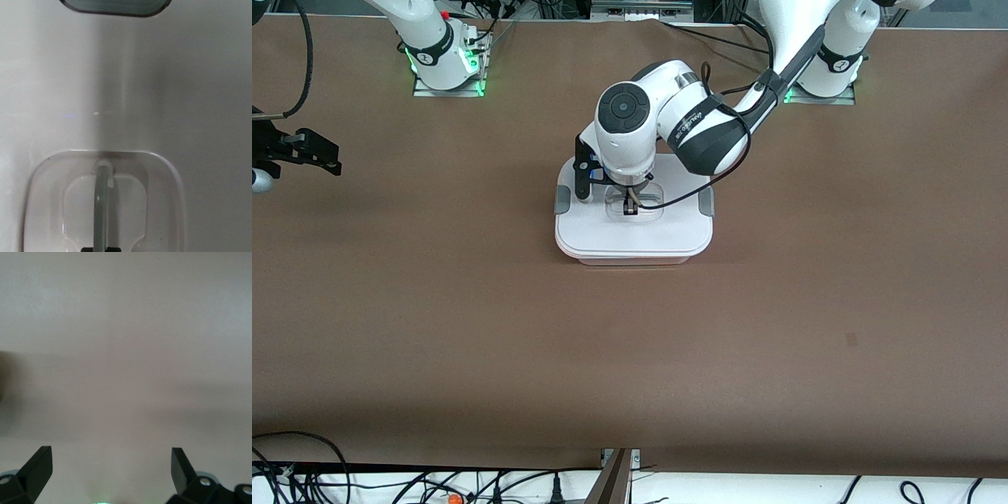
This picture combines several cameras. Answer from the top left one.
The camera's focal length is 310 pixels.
Operator: Camera-to-pixel (99, 199) range? I need it in inches. Answer in JSON.
Robot: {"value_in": 7}
Operator: distance pixel (151, 162) and the thin upright handle at pixel (101, 195)
I need it in inches. Answer in JSON.
Robot: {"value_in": 2}
Operator: Which is closer: pixel (117, 198), the thin upright handle at pixel (101, 195)? Answer in JSON.
Robot: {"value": "thin upright handle at pixel (101, 195)"}
